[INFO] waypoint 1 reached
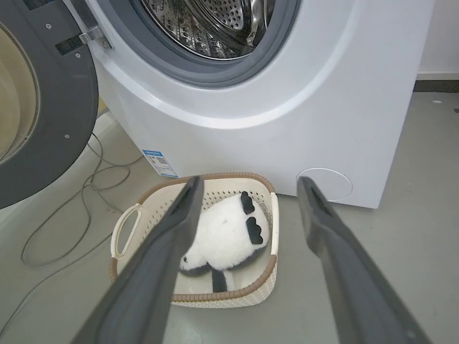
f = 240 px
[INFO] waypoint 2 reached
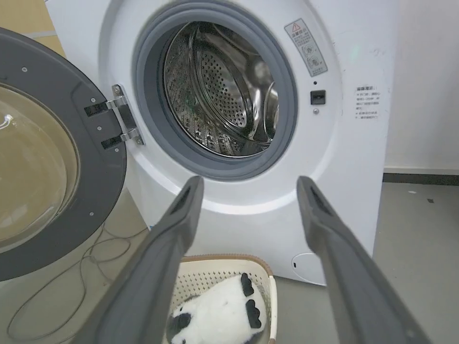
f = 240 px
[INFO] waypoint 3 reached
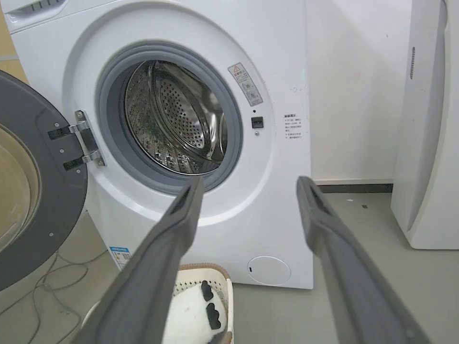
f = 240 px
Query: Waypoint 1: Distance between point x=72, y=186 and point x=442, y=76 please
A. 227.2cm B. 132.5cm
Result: B
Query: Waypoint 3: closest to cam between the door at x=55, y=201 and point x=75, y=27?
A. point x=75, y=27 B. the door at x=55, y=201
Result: A
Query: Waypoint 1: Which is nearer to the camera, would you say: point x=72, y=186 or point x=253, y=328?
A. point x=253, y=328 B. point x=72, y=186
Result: A
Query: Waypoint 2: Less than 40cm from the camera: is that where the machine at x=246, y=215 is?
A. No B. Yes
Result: A
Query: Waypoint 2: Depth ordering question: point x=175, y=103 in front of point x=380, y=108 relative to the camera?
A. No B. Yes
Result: A
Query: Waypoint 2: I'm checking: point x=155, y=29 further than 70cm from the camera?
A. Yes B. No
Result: B
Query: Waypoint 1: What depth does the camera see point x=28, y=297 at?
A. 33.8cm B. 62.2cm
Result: B
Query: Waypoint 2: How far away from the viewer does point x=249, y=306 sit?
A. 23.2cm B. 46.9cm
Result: B
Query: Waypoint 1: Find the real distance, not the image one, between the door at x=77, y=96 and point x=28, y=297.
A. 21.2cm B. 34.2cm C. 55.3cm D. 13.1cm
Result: C
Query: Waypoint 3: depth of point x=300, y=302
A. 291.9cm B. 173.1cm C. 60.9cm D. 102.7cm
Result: C
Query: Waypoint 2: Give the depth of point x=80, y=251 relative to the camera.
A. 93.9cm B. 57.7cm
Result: A
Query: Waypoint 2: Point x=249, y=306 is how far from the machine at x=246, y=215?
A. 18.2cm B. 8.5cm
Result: A
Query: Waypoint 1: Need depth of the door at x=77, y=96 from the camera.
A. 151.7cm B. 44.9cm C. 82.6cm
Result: B
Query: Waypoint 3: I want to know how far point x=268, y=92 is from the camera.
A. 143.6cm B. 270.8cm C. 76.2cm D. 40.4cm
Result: D
